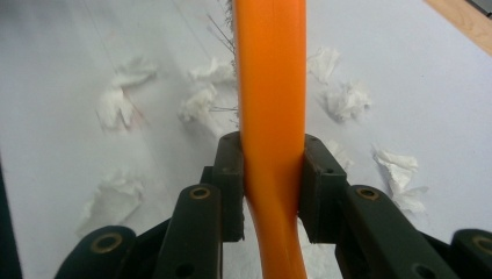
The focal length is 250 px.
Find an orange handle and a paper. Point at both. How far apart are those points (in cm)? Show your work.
Orange handle: pixel (268, 20), depth ≈ 7.6 cm
Paper: pixel (402, 165), depth ≈ 22.7 cm
Offset across the image ≈ 14.7 cm
Depth offset = 22.7 - 7.6 = 15.1 cm
Straight-line distance = sqrt(offset across the image^2 + depth offset^2) = sqrt(14.7^2 + 15.1^2) = 21.1 cm
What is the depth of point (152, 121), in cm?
22.8
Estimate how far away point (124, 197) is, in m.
0.198
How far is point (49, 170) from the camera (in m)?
0.202
